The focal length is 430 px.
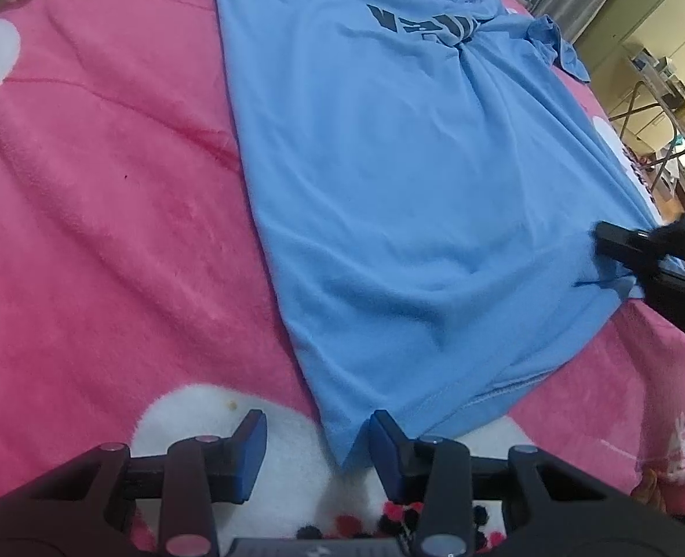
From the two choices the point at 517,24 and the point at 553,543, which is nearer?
the point at 553,543

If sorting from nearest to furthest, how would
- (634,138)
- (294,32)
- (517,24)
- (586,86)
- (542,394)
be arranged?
(542,394) → (294,32) → (517,24) → (586,86) → (634,138)

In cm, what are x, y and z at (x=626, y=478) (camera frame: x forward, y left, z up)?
(23.4, -20.4, -13.4)

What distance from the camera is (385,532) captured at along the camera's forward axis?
0.504 ft

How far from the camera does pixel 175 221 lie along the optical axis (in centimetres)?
17.2

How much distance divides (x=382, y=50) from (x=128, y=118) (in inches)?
8.25

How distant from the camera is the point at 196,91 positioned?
0.693ft

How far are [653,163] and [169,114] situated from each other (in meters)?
2.646

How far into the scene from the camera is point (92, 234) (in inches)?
5.88

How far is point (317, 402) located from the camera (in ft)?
0.531

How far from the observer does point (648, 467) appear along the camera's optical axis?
0.260 m

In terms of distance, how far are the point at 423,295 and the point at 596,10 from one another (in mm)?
1916

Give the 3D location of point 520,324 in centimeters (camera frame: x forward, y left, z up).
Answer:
(21.5, -9.4, -2.2)

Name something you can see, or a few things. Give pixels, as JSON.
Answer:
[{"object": "metal rack", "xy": [679, 127]}]

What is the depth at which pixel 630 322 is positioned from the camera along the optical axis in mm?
293

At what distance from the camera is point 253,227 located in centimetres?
18.8

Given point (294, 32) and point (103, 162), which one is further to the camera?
point (294, 32)

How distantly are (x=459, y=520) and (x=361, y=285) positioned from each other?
129 millimetres
